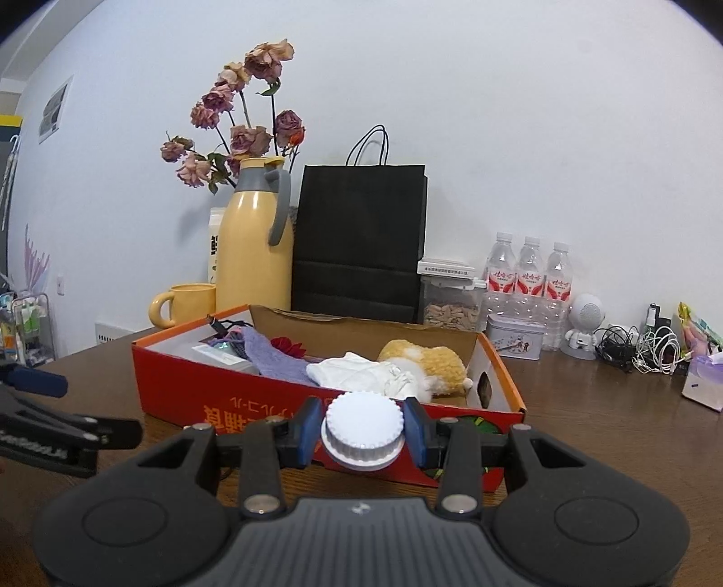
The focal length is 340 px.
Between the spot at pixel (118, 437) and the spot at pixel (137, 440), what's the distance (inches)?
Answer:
0.7 inches
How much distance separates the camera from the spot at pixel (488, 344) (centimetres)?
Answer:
35.2 centimetres
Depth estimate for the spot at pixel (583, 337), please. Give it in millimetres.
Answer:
592 millimetres
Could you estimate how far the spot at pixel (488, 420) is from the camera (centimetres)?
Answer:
19.9 centimetres
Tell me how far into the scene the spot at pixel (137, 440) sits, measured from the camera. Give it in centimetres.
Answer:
15.6 centimetres
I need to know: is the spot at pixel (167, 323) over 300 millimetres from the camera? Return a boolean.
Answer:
true
